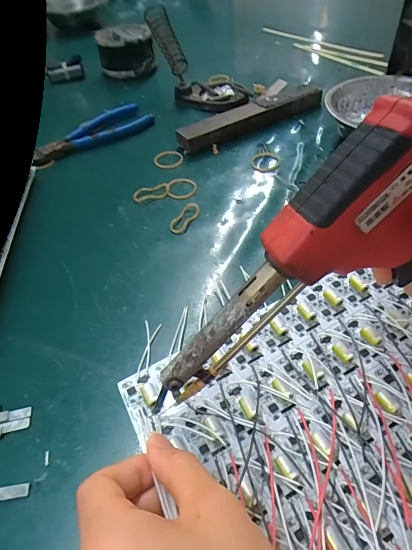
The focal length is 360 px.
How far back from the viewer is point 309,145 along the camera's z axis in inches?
15.37

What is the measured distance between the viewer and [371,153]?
0.452 feet

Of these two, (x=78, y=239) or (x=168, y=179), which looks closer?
(x=78, y=239)

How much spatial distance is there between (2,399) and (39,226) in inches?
6.35

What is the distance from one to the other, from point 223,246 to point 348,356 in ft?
0.42

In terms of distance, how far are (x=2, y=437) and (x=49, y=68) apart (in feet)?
1.88

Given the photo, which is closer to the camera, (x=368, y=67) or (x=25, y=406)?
(x=25, y=406)

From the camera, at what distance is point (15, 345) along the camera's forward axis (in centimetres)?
25.1

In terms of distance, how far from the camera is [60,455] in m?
0.20

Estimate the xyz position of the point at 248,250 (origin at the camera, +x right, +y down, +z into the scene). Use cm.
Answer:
(3.4, -2.0, 29.3)

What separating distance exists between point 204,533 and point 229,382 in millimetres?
96

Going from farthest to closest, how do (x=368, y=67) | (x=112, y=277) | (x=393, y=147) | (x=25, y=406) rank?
1. (x=368, y=67)
2. (x=112, y=277)
3. (x=25, y=406)
4. (x=393, y=147)

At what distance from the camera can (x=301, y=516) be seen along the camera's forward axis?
0.17 meters

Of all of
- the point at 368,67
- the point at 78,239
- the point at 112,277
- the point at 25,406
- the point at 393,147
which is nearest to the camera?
the point at 393,147

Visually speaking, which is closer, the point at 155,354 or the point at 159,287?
the point at 155,354

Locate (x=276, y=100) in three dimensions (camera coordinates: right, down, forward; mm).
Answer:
(85, -209, 432)

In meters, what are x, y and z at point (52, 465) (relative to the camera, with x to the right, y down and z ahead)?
(-0.085, 0.105, 0.200)

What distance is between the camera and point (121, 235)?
1.041 ft

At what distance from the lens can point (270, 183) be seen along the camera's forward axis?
35.1 cm

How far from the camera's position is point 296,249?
0.15 metres

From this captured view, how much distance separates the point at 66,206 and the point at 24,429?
0.21 meters

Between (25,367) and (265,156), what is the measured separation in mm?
298

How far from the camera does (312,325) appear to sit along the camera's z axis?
0.24m
